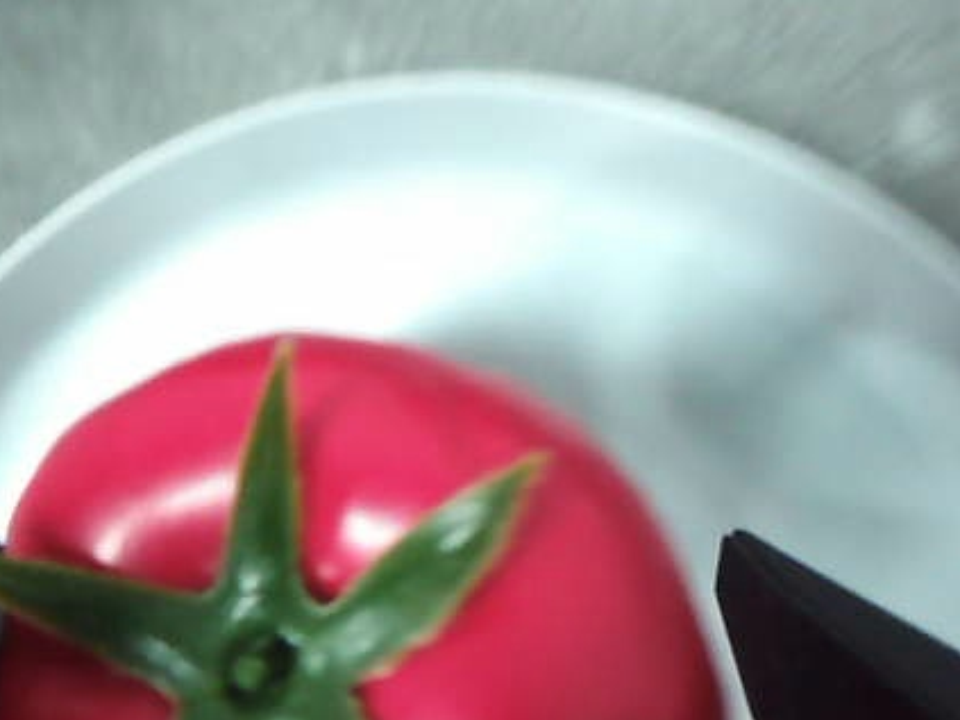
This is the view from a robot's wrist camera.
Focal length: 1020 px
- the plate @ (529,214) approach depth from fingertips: 4.6 centimetres
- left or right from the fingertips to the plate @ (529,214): right
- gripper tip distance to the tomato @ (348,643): 3.6 centimetres
